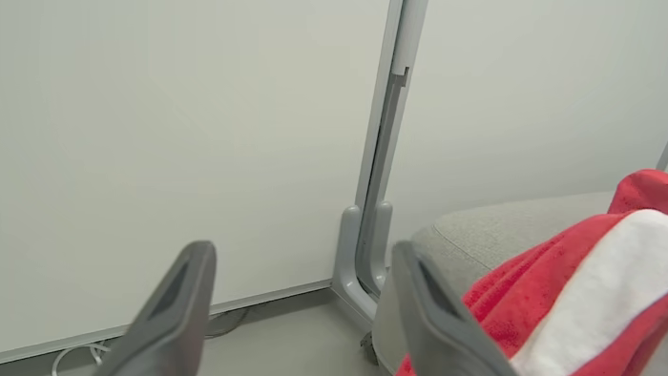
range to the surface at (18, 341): 25.5in
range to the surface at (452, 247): 23.5in
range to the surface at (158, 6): 23.4in
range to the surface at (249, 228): 31.2in
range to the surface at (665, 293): 6.6in
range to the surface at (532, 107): 41.3in
